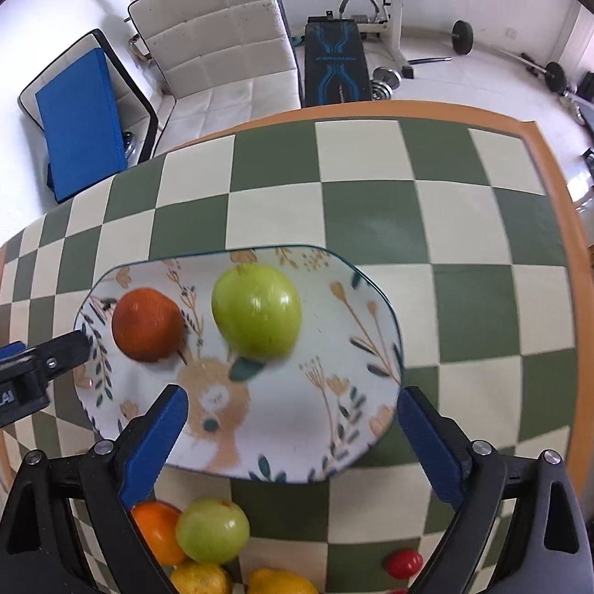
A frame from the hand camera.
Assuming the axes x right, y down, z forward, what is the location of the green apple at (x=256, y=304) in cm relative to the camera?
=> (-1.9, -0.3, 15.4)
